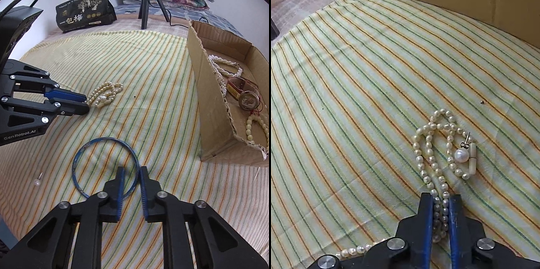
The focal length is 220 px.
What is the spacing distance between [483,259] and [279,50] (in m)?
0.26

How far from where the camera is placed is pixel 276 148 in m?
0.15

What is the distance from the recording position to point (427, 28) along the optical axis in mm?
177

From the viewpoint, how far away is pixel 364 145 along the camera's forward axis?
0.14 metres

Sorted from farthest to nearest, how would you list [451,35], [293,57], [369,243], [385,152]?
[293,57], [451,35], [385,152], [369,243]

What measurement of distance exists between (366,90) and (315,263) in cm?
12.0

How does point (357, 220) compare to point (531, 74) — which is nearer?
point (357, 220)

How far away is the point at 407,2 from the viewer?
203 millimetres

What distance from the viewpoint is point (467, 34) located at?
0.548 feet

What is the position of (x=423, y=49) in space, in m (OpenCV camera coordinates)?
(0.013, -0.066, 0.165)

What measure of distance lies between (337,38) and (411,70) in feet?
0.30

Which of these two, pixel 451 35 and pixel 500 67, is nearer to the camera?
pixel 500 67

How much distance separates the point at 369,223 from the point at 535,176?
99 mm

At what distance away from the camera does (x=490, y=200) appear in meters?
0.11

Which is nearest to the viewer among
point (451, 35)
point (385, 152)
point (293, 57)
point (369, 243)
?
point (369, 243)

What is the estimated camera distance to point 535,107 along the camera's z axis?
12.9 cm

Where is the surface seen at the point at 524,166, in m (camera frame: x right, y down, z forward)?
(0.068, 0.018, 0.115)

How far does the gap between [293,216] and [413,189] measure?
82 millimetres

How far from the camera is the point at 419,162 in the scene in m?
0.13

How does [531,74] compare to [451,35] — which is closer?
[531,74]

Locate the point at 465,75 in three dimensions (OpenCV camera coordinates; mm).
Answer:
(41, -42, 148)

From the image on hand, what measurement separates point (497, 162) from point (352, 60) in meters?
0.14

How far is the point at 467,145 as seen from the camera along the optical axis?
0.411ft
